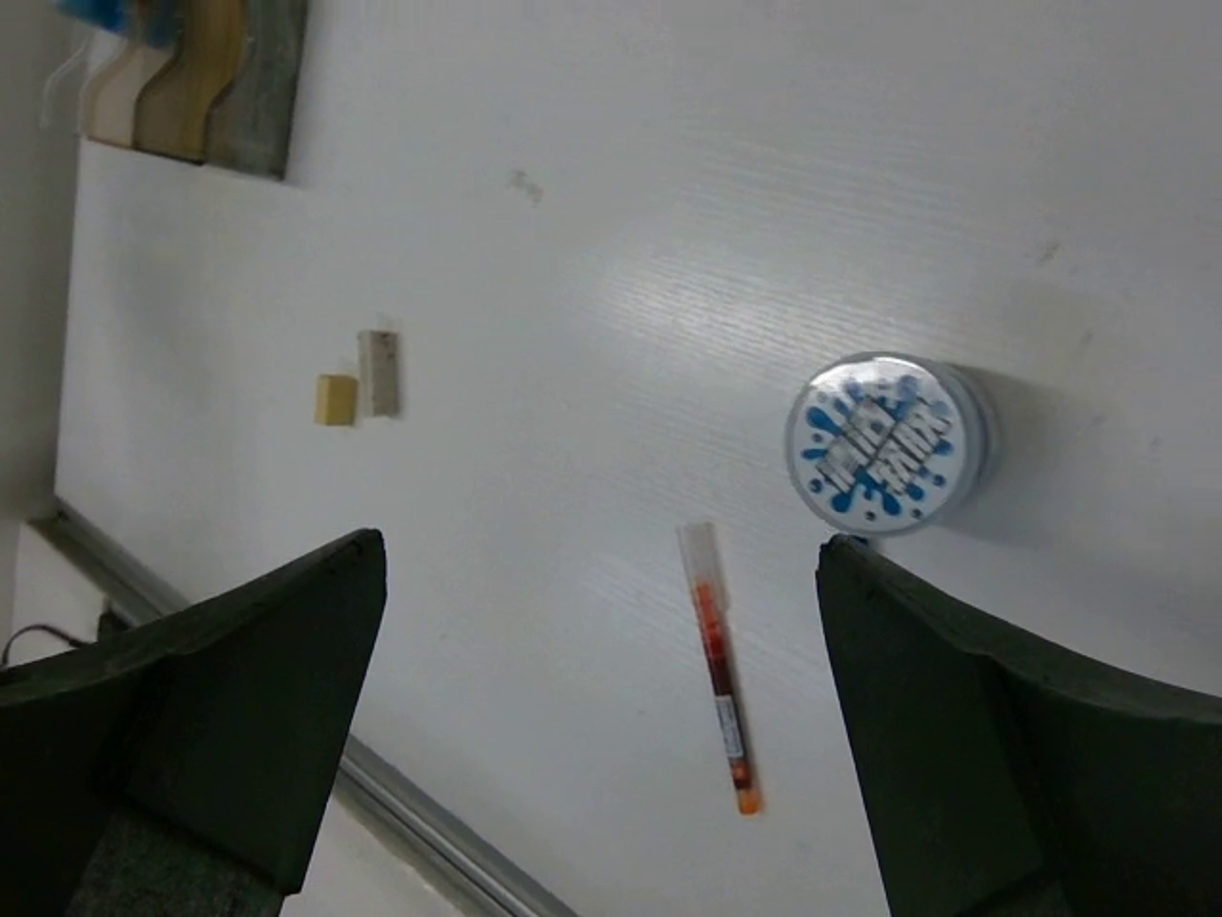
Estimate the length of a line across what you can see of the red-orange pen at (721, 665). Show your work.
True size ~ 14.1 cm
Endpoints: (695, 524), (749, 815)
Size in the image = sqrt((749 - 695)**2 + (815 - 524)**2) = 296 px
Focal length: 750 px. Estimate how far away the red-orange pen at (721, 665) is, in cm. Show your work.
Distance from the camera = focal length * true size / size in the image = 750 * 14.1 / 296 = 35.7 cm
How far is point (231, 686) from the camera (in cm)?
9.3
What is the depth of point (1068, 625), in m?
0.285
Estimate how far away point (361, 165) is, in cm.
48.2
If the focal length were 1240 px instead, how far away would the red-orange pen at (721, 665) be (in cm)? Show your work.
Distance from the camera = focal length * true size / size in the image = 1240 * 14.1 / 296 = 59.1 cm
